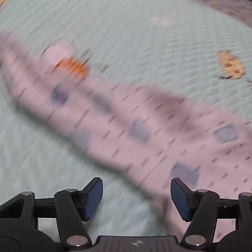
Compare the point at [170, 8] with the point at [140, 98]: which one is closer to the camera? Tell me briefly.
That would be the point at [140, 98].
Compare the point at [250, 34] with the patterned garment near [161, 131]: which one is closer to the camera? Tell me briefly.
That would be the patterned garment near [161, 131].
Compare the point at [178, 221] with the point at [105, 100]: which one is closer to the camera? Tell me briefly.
That would be the point at [178, 221].
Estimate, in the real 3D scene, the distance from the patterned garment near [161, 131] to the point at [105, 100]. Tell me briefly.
Around 0.073m, point to point.
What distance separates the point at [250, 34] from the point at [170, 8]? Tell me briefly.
It comes to 0.320m.
